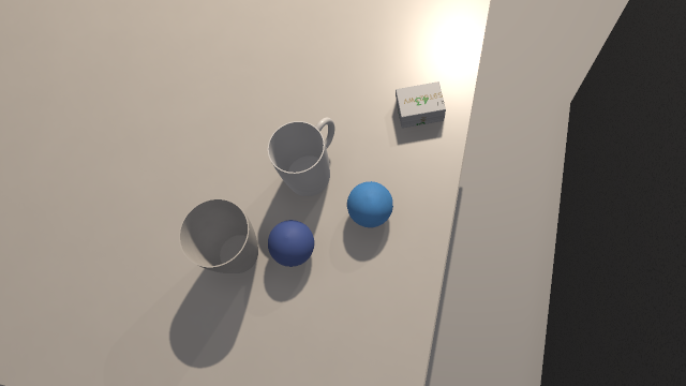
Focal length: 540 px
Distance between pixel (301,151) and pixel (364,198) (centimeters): 15
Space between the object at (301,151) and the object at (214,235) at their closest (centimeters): 7
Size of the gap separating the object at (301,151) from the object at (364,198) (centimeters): 4
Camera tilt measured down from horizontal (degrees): 69
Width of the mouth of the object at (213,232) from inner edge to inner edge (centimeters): 9
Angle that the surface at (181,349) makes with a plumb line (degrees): 90
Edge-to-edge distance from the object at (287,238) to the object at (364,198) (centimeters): 6
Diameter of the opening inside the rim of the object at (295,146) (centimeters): 8
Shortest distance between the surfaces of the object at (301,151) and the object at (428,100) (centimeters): 10
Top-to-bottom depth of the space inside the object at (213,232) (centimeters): 11
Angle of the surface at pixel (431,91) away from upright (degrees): 90
